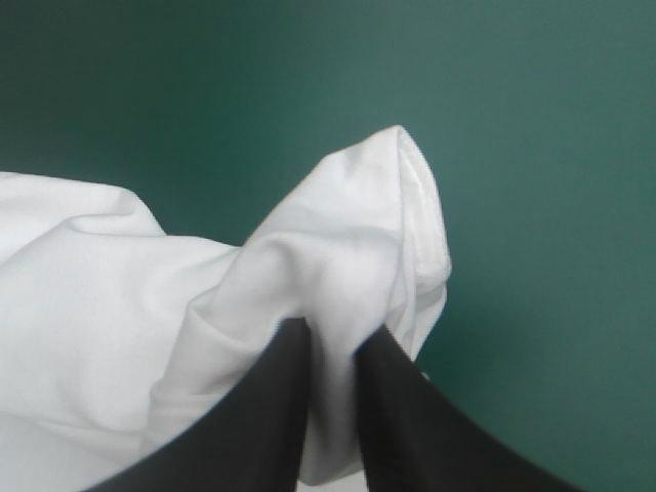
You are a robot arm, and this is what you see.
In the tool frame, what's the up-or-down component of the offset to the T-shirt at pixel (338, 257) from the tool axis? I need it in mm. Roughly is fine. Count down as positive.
-28

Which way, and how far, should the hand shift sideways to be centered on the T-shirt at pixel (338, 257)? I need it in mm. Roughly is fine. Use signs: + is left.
-1

